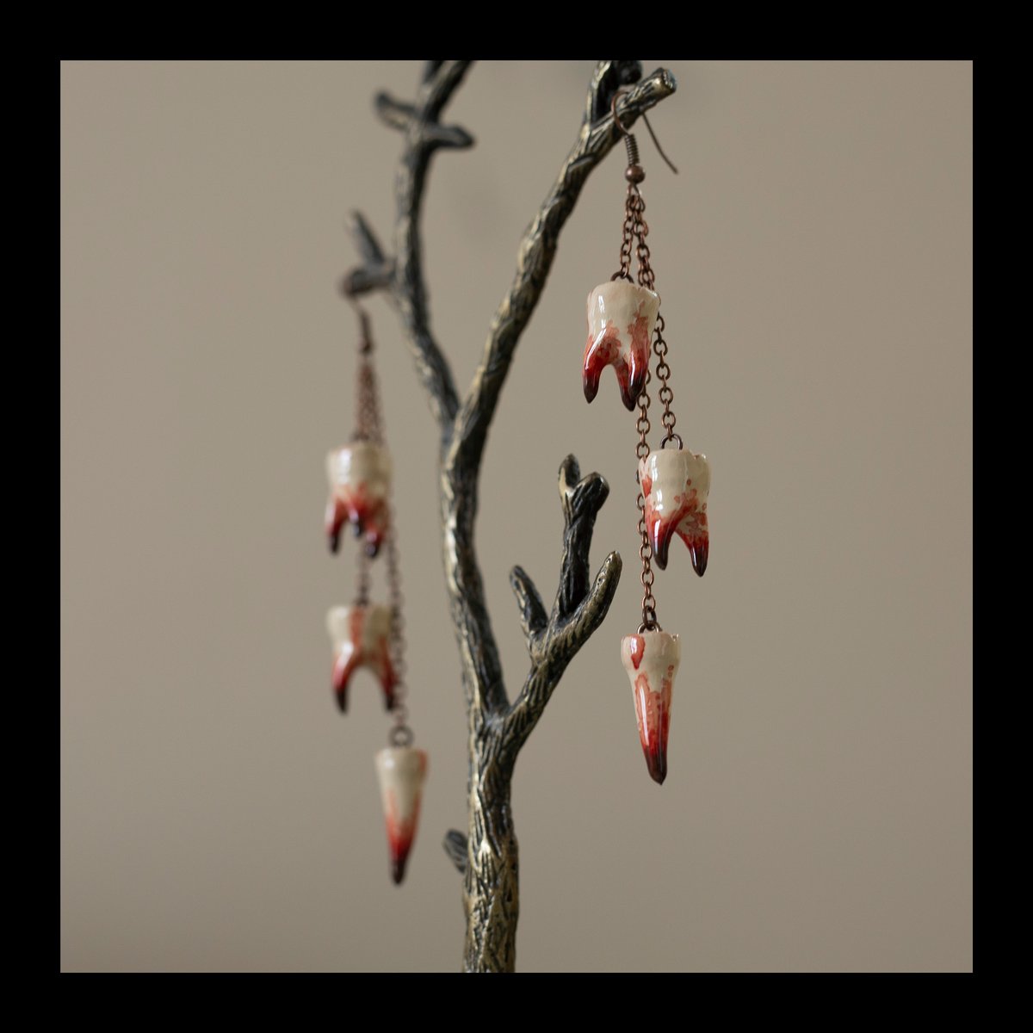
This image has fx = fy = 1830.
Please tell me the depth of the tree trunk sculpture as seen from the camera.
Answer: Somewhere near 30.2 cm.
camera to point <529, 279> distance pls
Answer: Roughly 28.7 cm from the viewpoint.
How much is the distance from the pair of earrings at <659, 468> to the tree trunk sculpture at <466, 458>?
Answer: 5.3 cm or so.
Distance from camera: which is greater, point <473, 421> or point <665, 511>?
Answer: I'd go with point <473, 421>.
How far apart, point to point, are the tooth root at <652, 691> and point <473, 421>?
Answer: Straight line: 6.2 cm.
